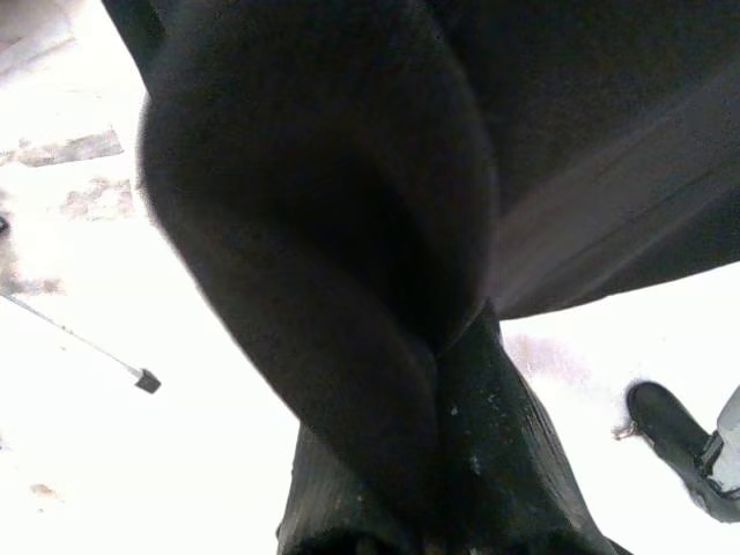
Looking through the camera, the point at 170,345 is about 0.78 metres away.
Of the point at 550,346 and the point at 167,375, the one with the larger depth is the point at 167,375.
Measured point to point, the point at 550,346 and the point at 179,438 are 0.58 metres apart.
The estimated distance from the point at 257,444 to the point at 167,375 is 0.20 metres.
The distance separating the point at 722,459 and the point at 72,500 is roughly 0.89 metres.
